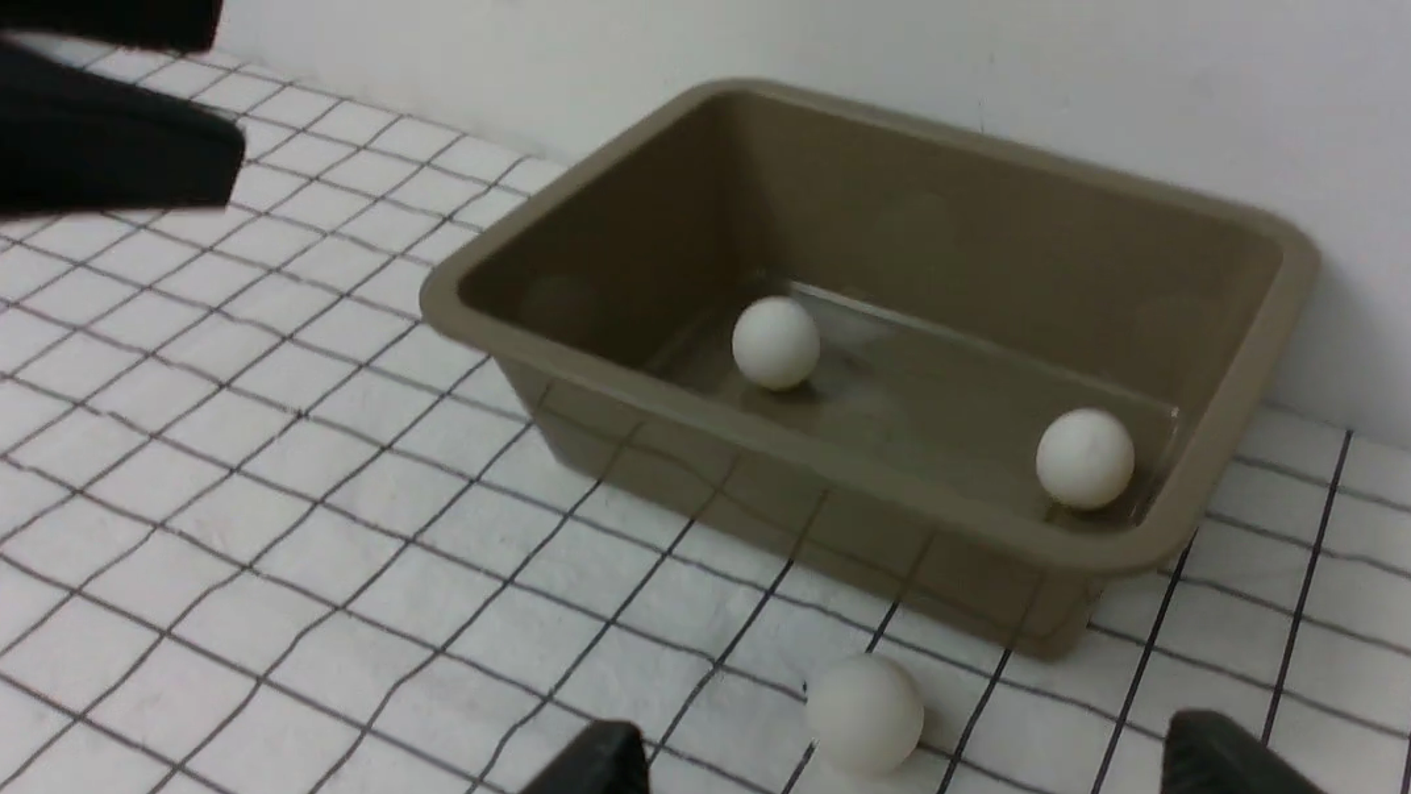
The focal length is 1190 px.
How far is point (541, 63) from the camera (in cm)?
66.2
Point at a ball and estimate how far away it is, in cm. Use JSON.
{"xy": [1083, 462], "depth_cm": 47.9}
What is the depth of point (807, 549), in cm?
46.6
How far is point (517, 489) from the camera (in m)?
0.512
